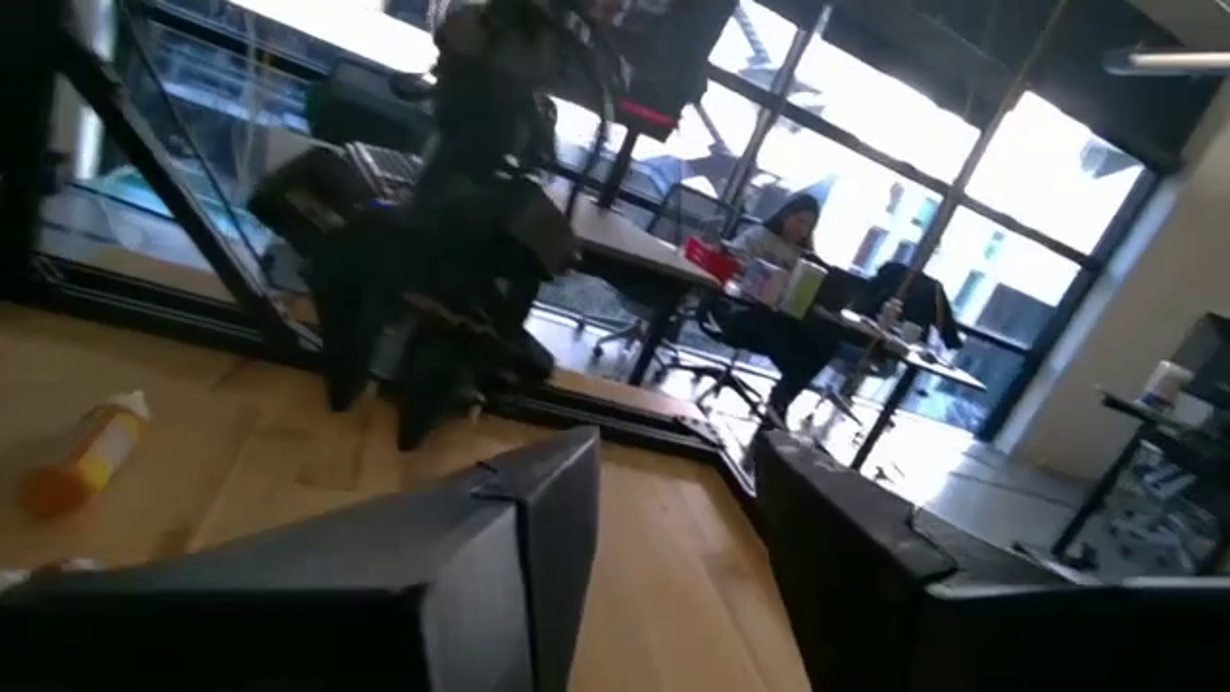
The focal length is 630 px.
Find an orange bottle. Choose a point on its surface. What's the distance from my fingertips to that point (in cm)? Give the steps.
Where the fingertips would meet: at (687, 451), depth ~ 10.9 cm
Orange bottle: at (62, 487), depth ~ 35.3 cm
Ahead = object depth - fingertip depth = 35.3 - 10.9 = 24.4 cm
Right of the fingertips ~ -33.4 cm
Down from the fingertips ~ 6.3 cm
Total distance = sqrt(ahead**2 + right**2 + down**2) = sqrt(24.4**2 + (-33.4)**2 + 6.3**2) = 41.8 cm
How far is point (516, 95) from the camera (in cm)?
32.8
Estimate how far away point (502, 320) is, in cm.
35.9
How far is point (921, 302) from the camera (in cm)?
319.3
